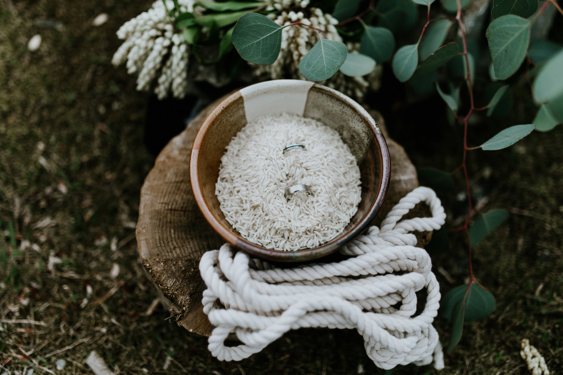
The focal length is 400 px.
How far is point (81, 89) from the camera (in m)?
0.563
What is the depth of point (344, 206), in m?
0.360
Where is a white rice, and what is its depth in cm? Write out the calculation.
Pixel: (281, 171)
Edges: (219, 169), (359, 197)
Span in the image = sqrt((359 - 219)^2 + (197 - 169)^2) = 143 px
Actual span ≈ 12.8 cm
Depth = focal length * actual span / span in the image = 400 * 12.8 / 143 = 35.8 cm
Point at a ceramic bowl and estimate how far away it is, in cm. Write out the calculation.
Pixel: (308, 108)
Edges: (191, 154), (387, 155)
Span in the image = sqrt((387 - 191)^2 + (155 - 154)^2) = 196 px
Actual span ≈ 17.8 cm
Depth = focal length * actual span / span in the image = 400 * 17.8 / 196 = 36.3 cm
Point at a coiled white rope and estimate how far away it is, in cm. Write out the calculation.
Pixel: (334, 293)
Edges: (204, 308), (436, 281)
Span in the image = sqrt((436 - 204)^2 + (308 - 281)^2) = 234 px
Actual span ≈ 18.8 cm
Depth = focal length * actual span / span in the image = 400 * 18.8 / 234 = 32.1 cm
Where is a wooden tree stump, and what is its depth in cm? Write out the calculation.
Pixel: (192, 233)
Edges: (138, 246), (404, 152)
Span in the image = sqrt((404 - 138)^2 + (246 - 152)^2) = 282 px
Actual span ≈ 26.4 cm
Depth = focal length * actual span / span in the image = 400 * 26.4 / 282 = 37.4 cm
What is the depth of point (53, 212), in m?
0.500
